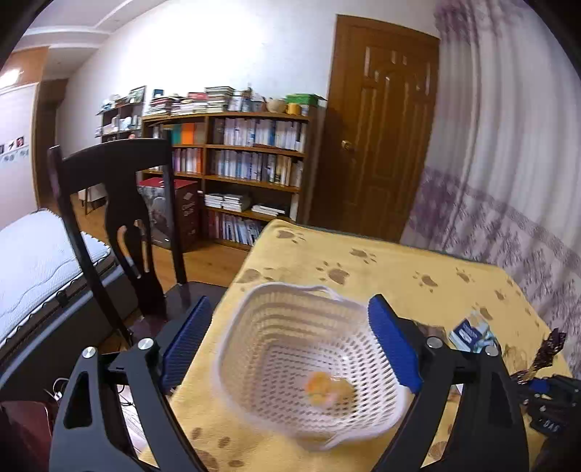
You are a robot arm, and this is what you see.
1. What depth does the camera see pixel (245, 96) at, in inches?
55.2 inches from the camera.
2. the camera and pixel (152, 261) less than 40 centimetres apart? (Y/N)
N
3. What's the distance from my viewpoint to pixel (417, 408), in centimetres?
Around 4.1 centimetres.
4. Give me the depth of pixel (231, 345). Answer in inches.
The camera is 7.1 inches from pixel (231, 345).
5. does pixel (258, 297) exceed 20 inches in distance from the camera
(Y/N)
N
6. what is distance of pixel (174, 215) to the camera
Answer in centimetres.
Looks like 66.6 centimetres.
